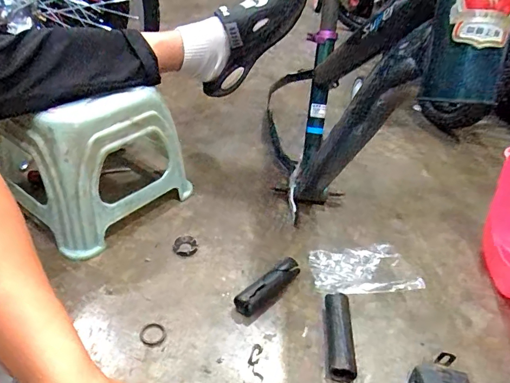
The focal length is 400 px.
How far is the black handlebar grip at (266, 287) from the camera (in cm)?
59.7
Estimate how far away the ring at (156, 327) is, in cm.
54.5
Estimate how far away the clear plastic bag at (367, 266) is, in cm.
62.4
